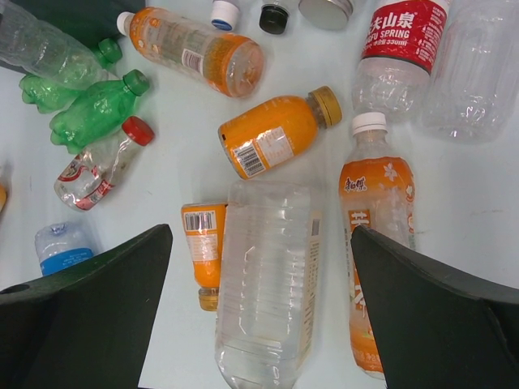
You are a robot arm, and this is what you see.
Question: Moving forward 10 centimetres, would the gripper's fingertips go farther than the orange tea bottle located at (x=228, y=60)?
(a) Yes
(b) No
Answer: (b)

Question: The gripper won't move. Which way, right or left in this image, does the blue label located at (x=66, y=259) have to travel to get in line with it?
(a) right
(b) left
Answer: (a)

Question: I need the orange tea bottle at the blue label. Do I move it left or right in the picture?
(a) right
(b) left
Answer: (b)

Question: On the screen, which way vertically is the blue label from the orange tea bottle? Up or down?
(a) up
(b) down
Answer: (b)

